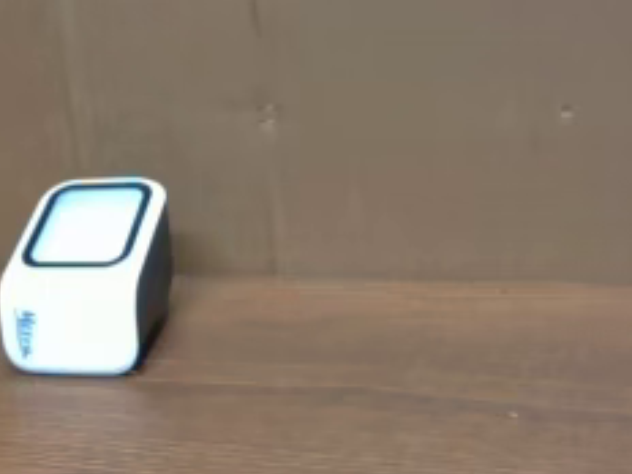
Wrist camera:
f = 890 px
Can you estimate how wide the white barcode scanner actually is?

approximately 10.6 centimeters

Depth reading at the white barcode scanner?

approximately 53.8 centimeters

